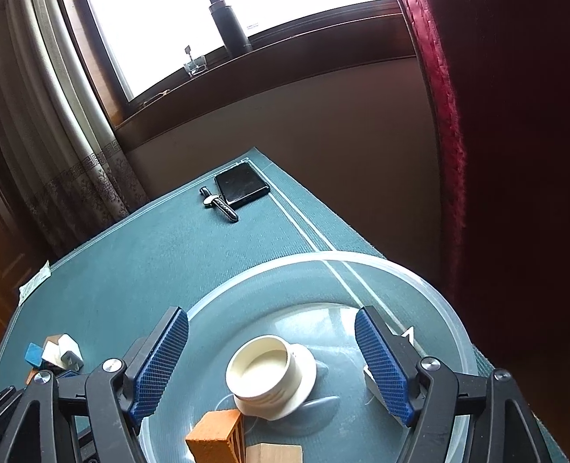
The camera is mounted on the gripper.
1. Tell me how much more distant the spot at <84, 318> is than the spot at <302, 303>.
0.087 meters.
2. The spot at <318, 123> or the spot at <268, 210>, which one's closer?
The spot at <268, 210>.
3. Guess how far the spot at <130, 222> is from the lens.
0.550 meters.
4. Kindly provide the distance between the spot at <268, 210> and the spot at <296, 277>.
0.168 meters.
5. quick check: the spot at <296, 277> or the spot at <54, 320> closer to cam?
The spot at <296, 277>.
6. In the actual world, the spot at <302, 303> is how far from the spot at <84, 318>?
0.340 meters.
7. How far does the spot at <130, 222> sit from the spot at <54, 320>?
0.286 meters.
